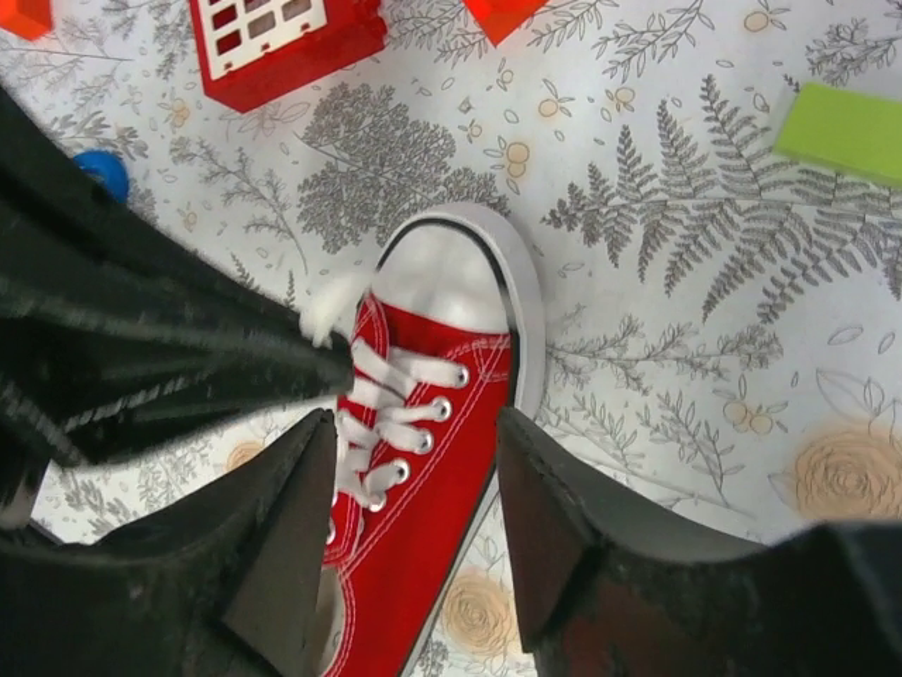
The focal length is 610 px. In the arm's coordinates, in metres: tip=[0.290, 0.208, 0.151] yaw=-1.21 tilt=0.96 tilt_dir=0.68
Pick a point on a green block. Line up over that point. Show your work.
Green block: at (853, 133)
Spot straight below the gripper: (543, 391)
Error right in the picture ≈ 0.118 m
Error up in the picture ≈ 0.098 m
Picture right, in the arm's axes = (cos(yaw), sin(yaw)) = (cos(-1.21), sin(-1.21)) = (0.353, -0.936)
Picture up, in the arm's axes = (-sin(yaw), cos(yaw)) = (0.936, 0.353)
Move = error right × picture right + error up × picture up = 0.118 × (0.353, -0.936) + 0.098 × (0.936, 0.353) = (0.133, -0.076) m
Target = tip + move = (0.290, 0.208) + (0.133, -0.076) = (0.423, 0.132) m
Distance to move = √(0.133² + (-0.076)²) = 0.153 m
Already lined up (within 0.02 m)? 0.153 ≥ 0.02, so no
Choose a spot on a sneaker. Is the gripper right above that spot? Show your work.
Sneaker: at (447, 349)
Spot straight below the gripper: (543, 391)
Error right in the picture ≈ -0.033 m
Error up in the picture ≈ 0.019 m
Picture right, in the arm's axes = (cos(yaw), sin(yaw)) = (cos(-1.21), sin(-1.21)) = (0.353, -0.936)
Picture up, in the arm's axes = (-sin(yaw), cos(yaw)) = (0.936, 0.353)
Move = error right × picture right + error up × picture up = -0.033 × (0.353, -0.936) + 0.019 × (0.936, 0.353) = (0.006, 0.038) m
Target = tip + move = (0.290, 0.208) + (0.006, 0.038) = (0.296, 0.246) m
Distance to move = √(0.006² + 0.038²) = 0.038 m
Lined up (within 0.02 m)? 0.038 ≥ 0.02, so no
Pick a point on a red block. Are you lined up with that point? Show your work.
Red block: at (272, 43)
Spot straight below the gripper: (543, 391)
Error right in the picture ≈ -0.128 m
Error up in the picture ≈ 0.174 m
Picture right, in the arm's axes = (cos(yaw), sin(yaw)) = (cos(-1.21), sin(-1.21)) = (0.353, -0.936)
Picture up, in the arm's axes = (-sin(yaw), cos(yaw)) = (0.936, 0.353)
Move = error right × picture right + error up × picture up = -0.128 × (0.353, -0.936) + 0.174 × (0.936, 0.353) = (0.118, 0.181) m
Target = tip + move = (0.290, 0.208) + (0.118, 0.181) = (0.408, 0.389) m
Distance to move = √(0.118² + 0.181²) = 0.216 m
Lined up (within 0.02 m)? 0.216 ≥ 0.02, so no
